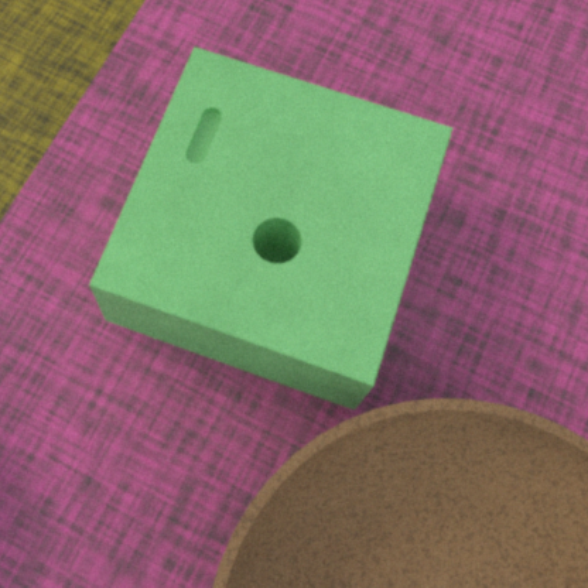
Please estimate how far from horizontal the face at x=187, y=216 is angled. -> approx. 0 deg
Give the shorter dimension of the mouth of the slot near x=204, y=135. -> approx. 0.3 inches
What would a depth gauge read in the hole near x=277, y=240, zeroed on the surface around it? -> approx. 1.2 inches
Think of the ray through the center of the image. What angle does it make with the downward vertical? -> approx. 18 deg
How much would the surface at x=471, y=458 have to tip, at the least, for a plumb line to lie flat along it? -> approx. 48 deg
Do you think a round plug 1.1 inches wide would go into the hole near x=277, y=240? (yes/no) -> no
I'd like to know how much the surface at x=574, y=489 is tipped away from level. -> approx. 48 deg
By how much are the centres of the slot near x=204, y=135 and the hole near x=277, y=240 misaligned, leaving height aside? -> approx. 2.0 inches
